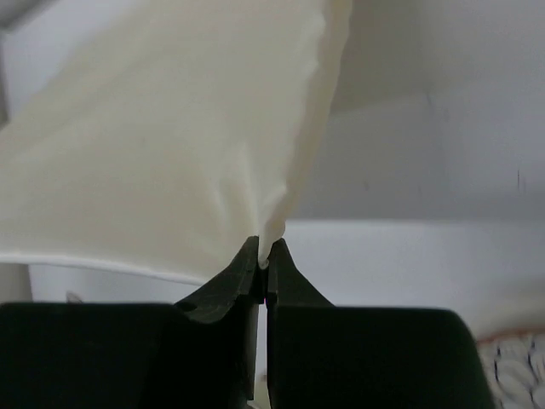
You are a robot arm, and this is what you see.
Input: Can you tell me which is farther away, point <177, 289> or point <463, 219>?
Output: Point <177, 289>
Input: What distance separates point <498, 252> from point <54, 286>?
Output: 755 mm
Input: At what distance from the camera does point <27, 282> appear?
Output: 723 mm
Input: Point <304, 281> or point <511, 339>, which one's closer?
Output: Point <304, 281>
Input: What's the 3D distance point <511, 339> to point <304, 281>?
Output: 263 mm
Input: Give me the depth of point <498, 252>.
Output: 268 mm
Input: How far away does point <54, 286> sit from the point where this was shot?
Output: 663 mm
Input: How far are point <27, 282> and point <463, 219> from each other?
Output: 851 mm
